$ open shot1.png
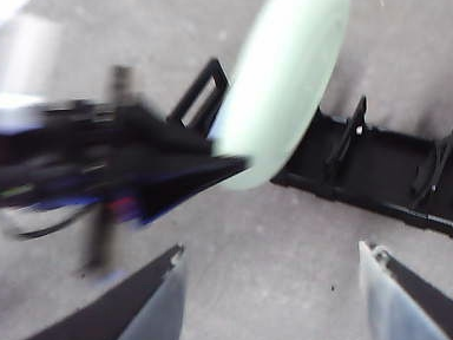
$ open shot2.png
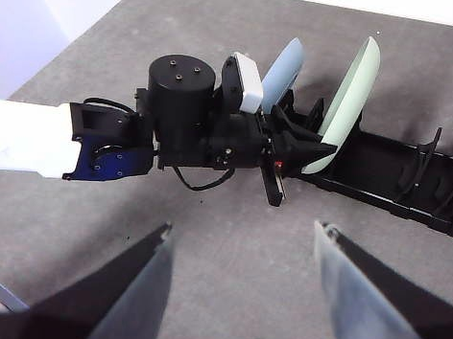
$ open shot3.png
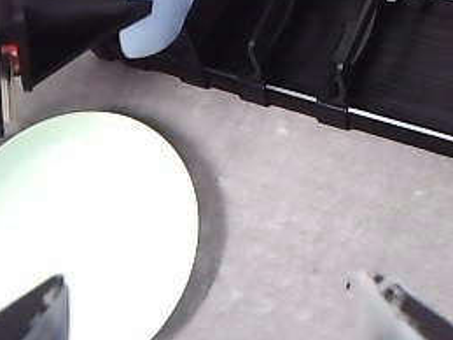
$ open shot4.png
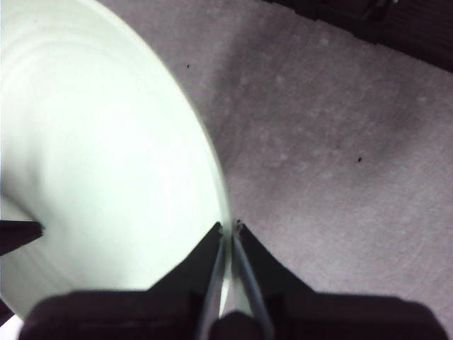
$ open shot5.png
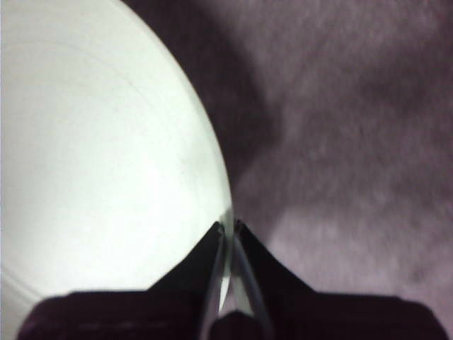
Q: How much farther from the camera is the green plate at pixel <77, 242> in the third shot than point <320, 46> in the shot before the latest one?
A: 251 mm.
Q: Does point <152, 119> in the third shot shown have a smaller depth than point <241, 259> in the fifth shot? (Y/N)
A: N.
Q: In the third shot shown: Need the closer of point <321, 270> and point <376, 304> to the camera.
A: Point <376, 304>.
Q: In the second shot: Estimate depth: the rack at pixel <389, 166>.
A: 632 mm.
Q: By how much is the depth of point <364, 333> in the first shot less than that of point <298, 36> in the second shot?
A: 325 mm.
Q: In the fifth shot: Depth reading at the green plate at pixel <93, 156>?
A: 155 mm.
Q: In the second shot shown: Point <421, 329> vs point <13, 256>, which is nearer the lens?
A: Point <421, 329>.
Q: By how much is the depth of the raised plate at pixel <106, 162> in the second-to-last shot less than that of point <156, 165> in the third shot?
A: 406 mm.
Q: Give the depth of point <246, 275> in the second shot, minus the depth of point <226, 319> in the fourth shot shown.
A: 524 mm.
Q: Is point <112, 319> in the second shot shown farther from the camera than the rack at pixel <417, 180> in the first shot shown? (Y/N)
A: N.
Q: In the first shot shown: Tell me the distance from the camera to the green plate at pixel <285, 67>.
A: 394 mm.
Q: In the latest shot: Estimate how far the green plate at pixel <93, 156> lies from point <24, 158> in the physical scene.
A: 40 mm.
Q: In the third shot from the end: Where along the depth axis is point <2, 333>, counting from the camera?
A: 104 mm.
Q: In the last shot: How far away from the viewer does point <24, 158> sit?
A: 163 mm.
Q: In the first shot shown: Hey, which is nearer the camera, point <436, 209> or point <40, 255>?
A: Point <436, 209>.
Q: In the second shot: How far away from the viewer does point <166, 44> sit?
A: 944 mm.
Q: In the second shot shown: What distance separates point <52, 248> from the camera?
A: 694 mm.
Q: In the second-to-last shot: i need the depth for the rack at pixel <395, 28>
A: 292 mm.
